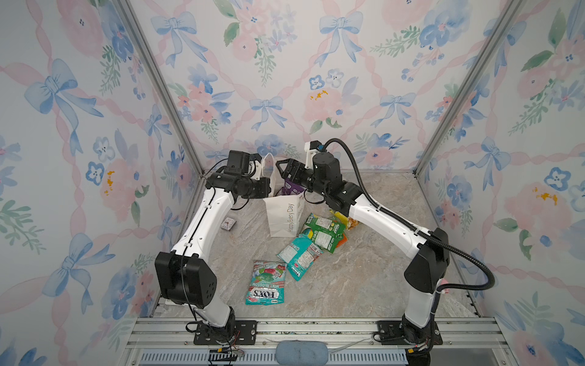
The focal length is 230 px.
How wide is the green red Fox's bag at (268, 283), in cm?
13.4
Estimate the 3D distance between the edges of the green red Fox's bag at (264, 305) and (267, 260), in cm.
15.6
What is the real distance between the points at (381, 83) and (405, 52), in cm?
12.5
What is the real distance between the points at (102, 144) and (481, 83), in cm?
127.9
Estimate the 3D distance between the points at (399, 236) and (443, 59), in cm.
75.2
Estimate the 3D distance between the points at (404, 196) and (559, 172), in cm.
57.3
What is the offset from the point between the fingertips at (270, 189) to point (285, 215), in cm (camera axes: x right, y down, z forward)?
5.7, 9.7, 1.8
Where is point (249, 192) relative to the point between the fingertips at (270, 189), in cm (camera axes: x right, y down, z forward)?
-4.6, 1.3, -13.6
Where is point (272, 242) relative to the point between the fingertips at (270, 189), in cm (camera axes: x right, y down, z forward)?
-0.4, 22.3, 13.6
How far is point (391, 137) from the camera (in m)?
1.114
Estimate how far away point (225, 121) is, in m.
1.039
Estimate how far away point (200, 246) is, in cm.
45.7
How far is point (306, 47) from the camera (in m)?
0.824
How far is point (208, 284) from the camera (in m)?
0.467
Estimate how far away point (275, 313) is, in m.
0.796
